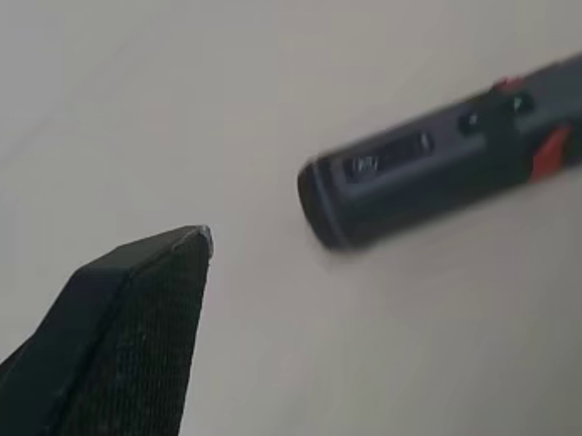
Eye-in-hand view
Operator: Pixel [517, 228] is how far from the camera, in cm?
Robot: 21.2 centimeters
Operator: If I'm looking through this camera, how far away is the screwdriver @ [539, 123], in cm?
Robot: 19.2 centimeters
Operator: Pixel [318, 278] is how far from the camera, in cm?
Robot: 23.2 centimeters
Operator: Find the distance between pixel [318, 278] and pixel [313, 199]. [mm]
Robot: 35 millimeters
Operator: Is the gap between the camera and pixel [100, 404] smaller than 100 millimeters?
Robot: yes
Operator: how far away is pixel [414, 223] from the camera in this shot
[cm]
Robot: 21.0 centimeters
